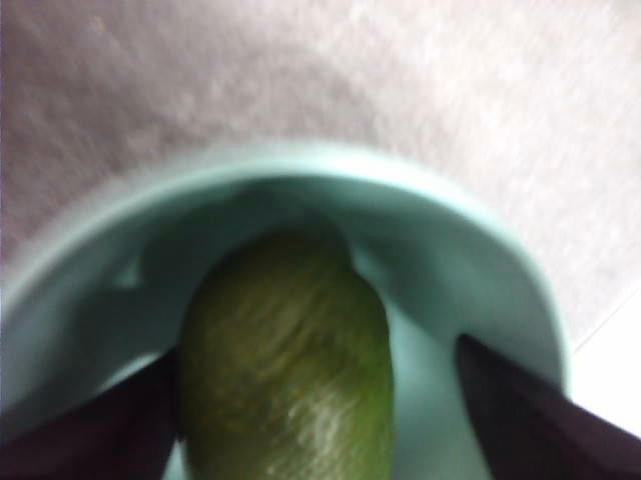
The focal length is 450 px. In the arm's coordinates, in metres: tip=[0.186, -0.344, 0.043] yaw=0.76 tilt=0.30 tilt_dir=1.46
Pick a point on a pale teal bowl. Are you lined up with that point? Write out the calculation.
Pale teal bowl: pixel (301, 170)
Where the gripper would land: (331, 349)
Offset right in the image ~ -0.005 m
Offset up in the image ~ 0.048 m
Image right, in the arm's axes = (cos(yaw), sin(yaw)) = (cos(0.76), sin(0.76)) = (0.725, 0.689)
Image up, in the arm's axes = (-sin(yaw), cos(yaw)) = (-0.689, 0.725)
Move = offset right * image right + offset up * image up = -0.005 * (0.725, 0.689) + 0.048 * (-0.689, 0.725) = (-0.037, 0.031) m
Target = tip + move = (0.186, -0.344) + (-0.037, 0.031) = (0.149, -0.313) m
Length of the move = sqrt((-0.037)**2 + 0.031**2) = 0.048 m
Lined up (within 0.02 m)? 0.048 >= 0.02, so no
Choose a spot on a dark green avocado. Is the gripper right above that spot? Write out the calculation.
Dark green avocado: pixel (286, 369)
Where the gripper would land: (331, 349)
Offset right in the image ~ -0.017 m
Offset up in the image ~ 0.012 m (measured parallel to the ground, though from here the point appears below the landing spot)
Image right, in the arm's axes = (cos(yaw), sin(yaw)) = (cos(0.76), sin(0.76)) = (0.725, 0.689)
Image up, in the arm's axes = (-sin(yaw), cos(yaw)) = (-0.689, 0.725)
Move = offset right * image right + offset up * image up = -0.017 * (0.725, 0.689) + 0.012 * (-0.689, 0.725) = (-0.021, -0.003) m
Target = tip + move = (0.186, -0.344) + (-0.021, -0.003) = (0.165, -0.347) m
Length of the move = sqrt((-0.021)**2 + (-0.003)**2) = 0.021 m
Lined up (within 0.02 m)? 0.021 >= 0.02, so no
